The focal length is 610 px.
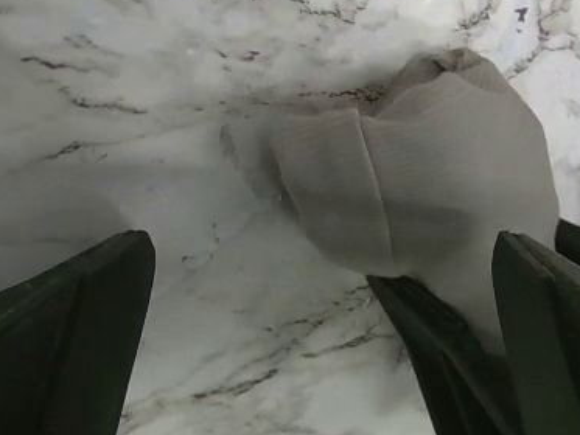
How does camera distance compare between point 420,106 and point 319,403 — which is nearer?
point 420,106

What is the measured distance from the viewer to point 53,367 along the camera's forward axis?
0.105 metres

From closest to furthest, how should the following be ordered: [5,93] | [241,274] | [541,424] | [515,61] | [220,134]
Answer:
1. [541,424]
2. [5,93]
3. [220,134]
4. [241,274]
5. [515,61]

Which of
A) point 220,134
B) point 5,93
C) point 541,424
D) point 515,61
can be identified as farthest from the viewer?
point 515,61

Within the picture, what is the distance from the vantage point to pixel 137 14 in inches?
5.55

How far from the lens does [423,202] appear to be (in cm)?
16.2

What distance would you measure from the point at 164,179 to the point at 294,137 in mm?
36

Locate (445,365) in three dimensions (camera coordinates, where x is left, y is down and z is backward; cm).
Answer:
(-5.2, 4.9, -20.3)

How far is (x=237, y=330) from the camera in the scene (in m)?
0.197

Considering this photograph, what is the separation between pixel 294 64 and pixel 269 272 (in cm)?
6.6

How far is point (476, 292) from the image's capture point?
0.181m

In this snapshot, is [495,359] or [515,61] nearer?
[495,359]

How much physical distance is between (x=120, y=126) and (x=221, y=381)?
0.306ft

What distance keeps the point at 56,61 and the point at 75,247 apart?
4.7 centimetres

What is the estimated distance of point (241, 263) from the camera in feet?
0.615

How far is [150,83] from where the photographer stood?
0.149 m

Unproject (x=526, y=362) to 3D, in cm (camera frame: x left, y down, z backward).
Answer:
(-4.8, 3.0, -12.3)

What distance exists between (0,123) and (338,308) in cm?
12.6

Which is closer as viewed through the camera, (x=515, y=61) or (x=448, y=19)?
(x=448, y=19)

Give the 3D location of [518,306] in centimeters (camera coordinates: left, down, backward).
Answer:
(-4.9, 1.9, -12.8)

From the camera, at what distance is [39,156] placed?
0.470ft

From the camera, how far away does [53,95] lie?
13.9 centimetres

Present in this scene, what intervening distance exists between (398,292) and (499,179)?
57 millimetres
